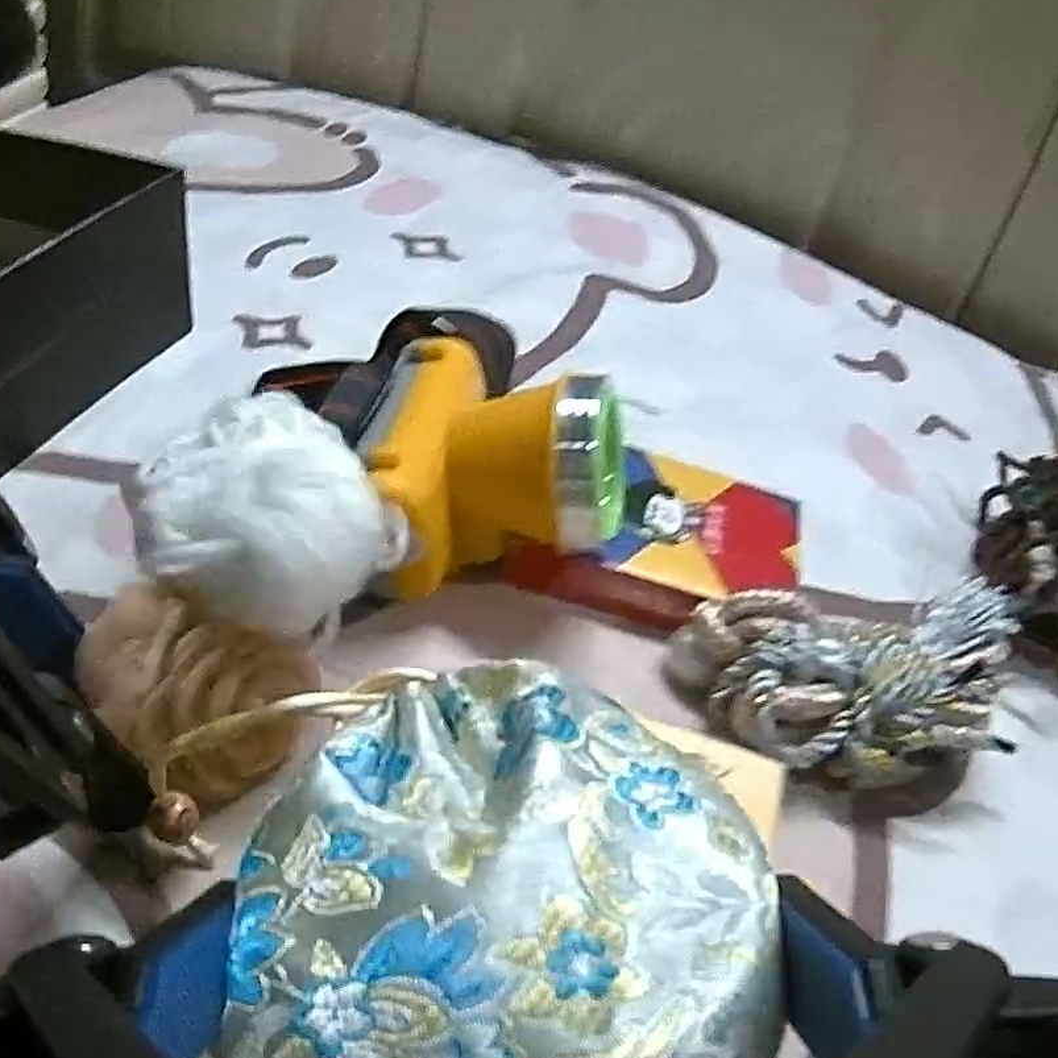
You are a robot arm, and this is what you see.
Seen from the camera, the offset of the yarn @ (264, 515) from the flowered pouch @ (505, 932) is 54 millimeters to the left, 63 millimeters up and 95 millimeters forward.
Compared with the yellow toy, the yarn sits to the left in the photo.
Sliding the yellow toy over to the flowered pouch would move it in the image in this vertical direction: down.
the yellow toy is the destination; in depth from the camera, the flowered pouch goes farther
